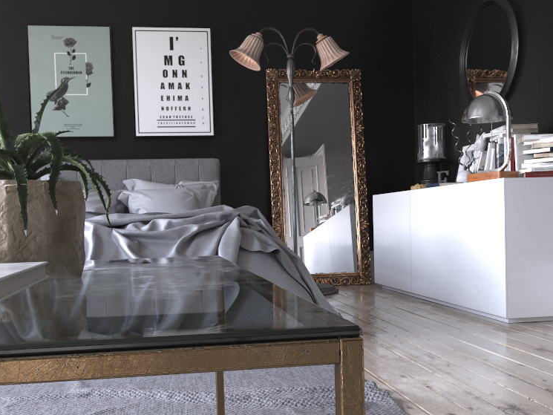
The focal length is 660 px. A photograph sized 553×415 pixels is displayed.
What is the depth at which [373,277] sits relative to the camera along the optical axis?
6.82 metres

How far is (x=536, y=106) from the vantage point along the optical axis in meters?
4.80

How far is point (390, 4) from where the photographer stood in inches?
274

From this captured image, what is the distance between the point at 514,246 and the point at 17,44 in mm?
4857

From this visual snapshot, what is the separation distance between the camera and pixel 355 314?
4567mm

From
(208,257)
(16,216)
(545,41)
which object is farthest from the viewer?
(545,41)

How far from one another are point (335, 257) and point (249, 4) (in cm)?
267

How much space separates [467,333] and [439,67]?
337 cm

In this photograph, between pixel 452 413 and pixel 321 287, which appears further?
pixel 321 287

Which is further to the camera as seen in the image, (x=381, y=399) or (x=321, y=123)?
(x=321, y=123)

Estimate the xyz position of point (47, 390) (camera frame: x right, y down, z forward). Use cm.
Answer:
(-93, 74, 262)

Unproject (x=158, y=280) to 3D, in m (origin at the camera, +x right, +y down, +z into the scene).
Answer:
(-0.21, 0.13, 1.19)

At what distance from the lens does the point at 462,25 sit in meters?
5.91

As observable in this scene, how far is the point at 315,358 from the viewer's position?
24.4 inches

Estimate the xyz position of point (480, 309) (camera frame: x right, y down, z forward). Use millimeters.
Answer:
(1319, 663, 4264)

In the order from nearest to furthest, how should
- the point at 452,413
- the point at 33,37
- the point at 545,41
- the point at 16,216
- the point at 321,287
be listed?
1. the point at 16,216
2. the point at 452,413
3. the point at 545,41
4. the point at 321,287
5. the point at 33,37

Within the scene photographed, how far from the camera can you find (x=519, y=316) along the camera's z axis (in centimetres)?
397

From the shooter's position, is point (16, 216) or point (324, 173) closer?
point (16, 216)

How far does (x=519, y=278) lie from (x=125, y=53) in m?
4.30

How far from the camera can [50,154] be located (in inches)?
54.3

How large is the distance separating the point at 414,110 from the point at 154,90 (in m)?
2.69

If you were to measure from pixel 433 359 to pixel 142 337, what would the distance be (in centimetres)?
267

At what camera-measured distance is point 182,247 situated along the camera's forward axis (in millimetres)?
3794
